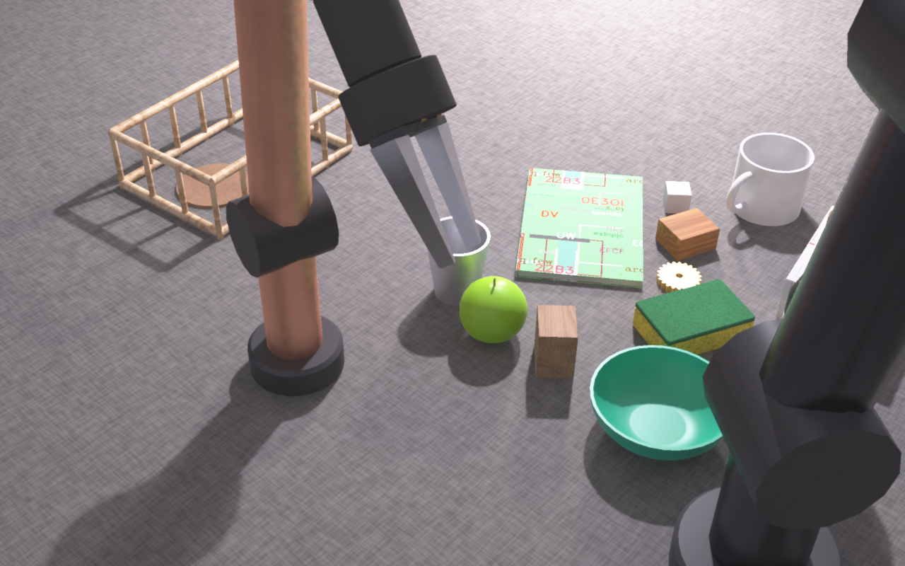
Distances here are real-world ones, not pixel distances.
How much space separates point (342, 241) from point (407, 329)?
0.174 m

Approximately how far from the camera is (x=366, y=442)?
105.4 cm

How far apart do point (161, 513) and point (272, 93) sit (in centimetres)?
39.3

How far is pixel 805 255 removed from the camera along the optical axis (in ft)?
3.847

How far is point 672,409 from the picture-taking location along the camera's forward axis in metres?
1.085

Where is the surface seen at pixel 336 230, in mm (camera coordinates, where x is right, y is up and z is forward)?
(-107, 49, 1009)

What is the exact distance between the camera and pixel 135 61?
5.347ft

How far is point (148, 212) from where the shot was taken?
1.337m

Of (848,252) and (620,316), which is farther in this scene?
(620,316)

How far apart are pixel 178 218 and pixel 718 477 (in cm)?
70.6

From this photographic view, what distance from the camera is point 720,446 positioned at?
1.055 m

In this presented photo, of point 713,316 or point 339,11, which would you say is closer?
point 339,11

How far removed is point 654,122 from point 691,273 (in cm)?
34.2

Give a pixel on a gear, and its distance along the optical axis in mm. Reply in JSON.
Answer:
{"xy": [677, 276], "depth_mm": 1246}

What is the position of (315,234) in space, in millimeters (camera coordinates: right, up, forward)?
(-125, 44, 999)

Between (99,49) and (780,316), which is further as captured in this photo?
(99,49)

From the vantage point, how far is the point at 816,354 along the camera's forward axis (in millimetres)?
741

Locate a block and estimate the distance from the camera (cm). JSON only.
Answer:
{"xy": [687, 233], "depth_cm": 126.5}

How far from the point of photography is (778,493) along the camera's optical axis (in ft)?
2.555
